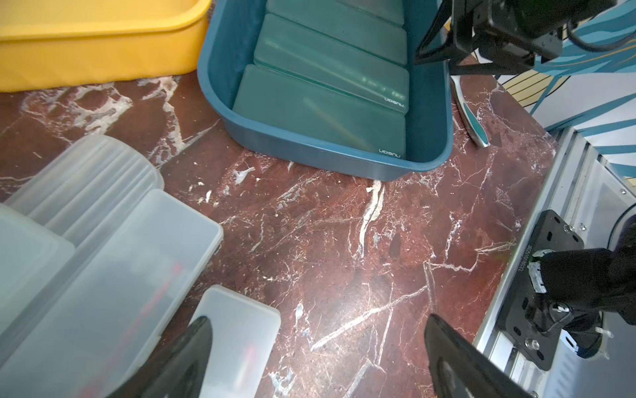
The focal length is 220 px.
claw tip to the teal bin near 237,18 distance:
27.4 centimeters
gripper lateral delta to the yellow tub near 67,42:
left 19.0 centimeters
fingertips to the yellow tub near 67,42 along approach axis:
13.8 centimeters
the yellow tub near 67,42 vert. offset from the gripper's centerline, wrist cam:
up 11.1 centimeters
